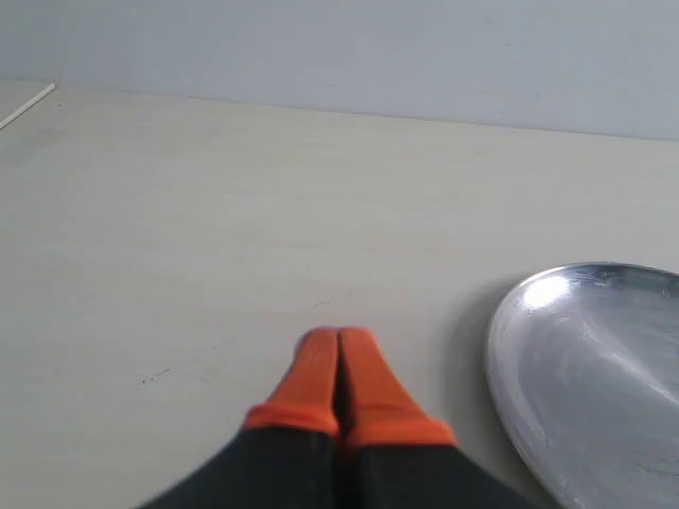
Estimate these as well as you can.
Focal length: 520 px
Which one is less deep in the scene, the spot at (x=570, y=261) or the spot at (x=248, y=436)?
the spot at (x=248, y=436)

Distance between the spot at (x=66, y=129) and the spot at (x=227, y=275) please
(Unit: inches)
11.8 inches

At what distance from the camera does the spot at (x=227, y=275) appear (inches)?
15.3 inches

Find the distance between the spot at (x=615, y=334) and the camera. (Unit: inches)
14.3 inches

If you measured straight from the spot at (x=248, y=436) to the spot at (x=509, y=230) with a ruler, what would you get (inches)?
16.8 inches

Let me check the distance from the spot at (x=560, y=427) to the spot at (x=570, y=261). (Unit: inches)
6.9 inches

